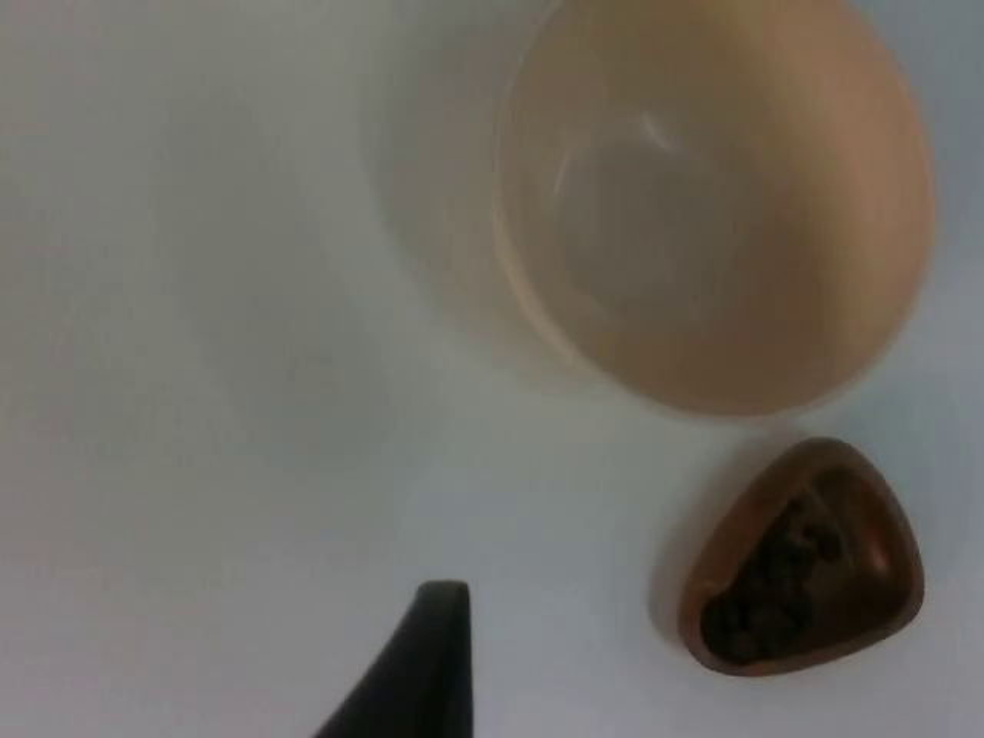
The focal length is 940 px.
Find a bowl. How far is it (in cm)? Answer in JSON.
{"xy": [714, 200], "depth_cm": 34.6}
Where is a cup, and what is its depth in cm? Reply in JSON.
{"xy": [798, 575], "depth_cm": 33.4}
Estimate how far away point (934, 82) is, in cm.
38.0
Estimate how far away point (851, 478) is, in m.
0.34
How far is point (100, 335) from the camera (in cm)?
29.8
